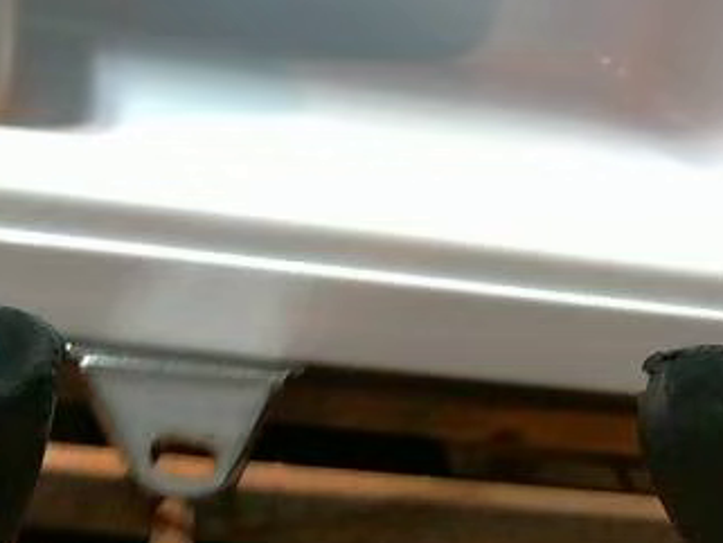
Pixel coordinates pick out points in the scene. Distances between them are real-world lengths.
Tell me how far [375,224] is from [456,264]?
0.02 metres

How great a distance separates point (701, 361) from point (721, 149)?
0.19 meters

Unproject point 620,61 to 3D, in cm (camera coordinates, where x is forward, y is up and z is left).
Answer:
(33.0, 7.4, -9.1)

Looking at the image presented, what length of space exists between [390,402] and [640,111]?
161mm

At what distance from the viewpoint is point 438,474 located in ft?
0.64

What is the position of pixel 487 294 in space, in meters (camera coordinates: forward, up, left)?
(0.177, -0.004, -0.024)

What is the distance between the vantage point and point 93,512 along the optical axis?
0.509 feet

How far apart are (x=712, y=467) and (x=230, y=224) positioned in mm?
101

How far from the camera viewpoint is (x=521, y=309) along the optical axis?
17.9 centimetres

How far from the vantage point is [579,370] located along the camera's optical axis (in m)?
0.19

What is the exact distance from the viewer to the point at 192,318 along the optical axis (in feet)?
0.56

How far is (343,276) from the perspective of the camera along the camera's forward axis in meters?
0.17

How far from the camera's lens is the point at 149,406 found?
6.43 inches

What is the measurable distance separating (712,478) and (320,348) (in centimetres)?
9.7

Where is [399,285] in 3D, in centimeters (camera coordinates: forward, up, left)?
(17.3, -0.3, -0.7)

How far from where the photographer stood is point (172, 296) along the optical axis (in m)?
0.17

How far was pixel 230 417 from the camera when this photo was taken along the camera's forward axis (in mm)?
167
